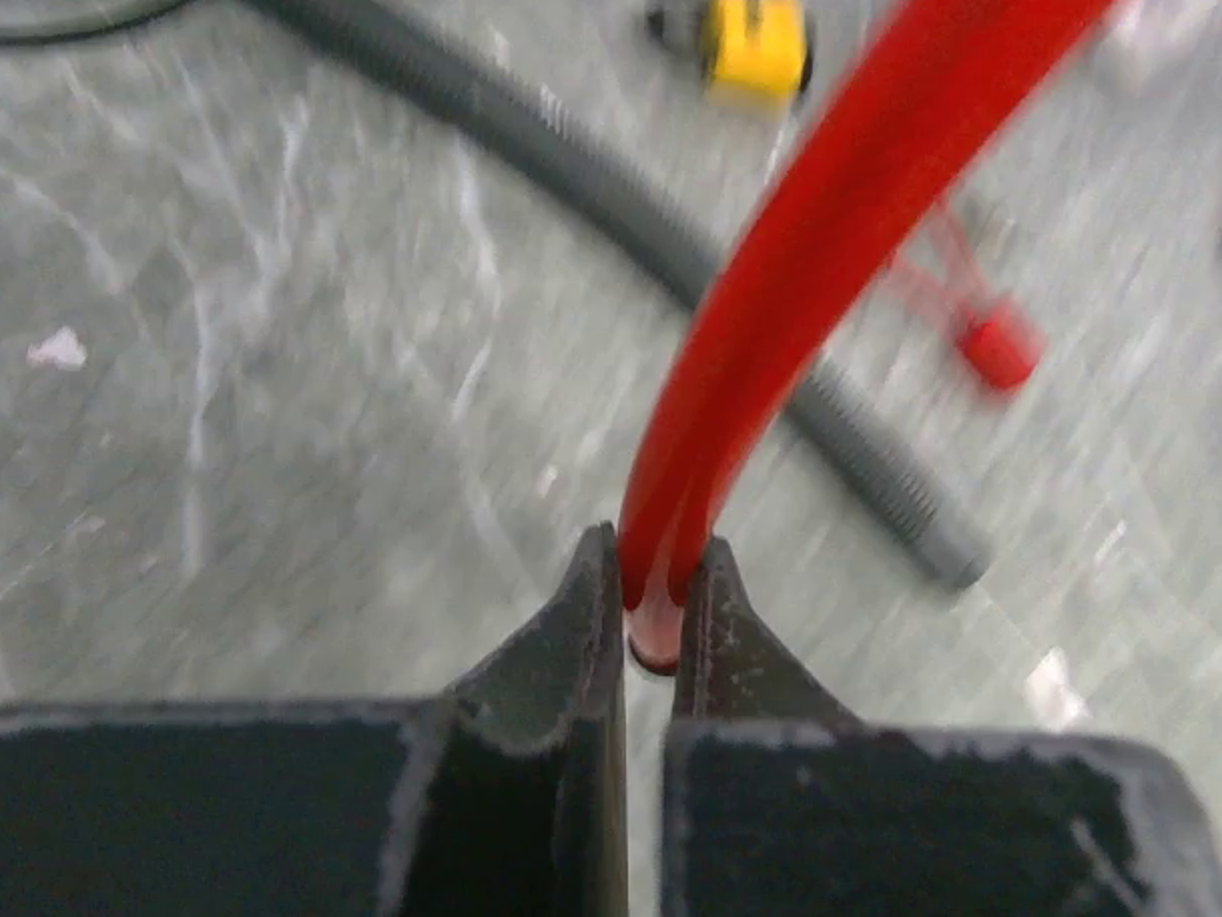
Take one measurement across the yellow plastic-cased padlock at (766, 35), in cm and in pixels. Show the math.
Physical size: about 4.5 cm
Edge pixels: (703, 35), (811, 35)
Size in pixels = 811 - 703 = 108 px
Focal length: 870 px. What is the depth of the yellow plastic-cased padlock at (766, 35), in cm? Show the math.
Distance from the camera = focal length * physical size / size in pixels = 870 * 4.5 / 108 = 36.2 cm
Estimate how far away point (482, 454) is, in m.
0.273
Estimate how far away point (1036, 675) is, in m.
0.354
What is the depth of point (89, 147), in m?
0.246
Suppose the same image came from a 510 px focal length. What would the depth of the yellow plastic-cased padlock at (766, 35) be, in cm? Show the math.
Distance from the camera = focal length * physical size / size in pixels = 510 * 4.5 / 108 = 21.2 cm
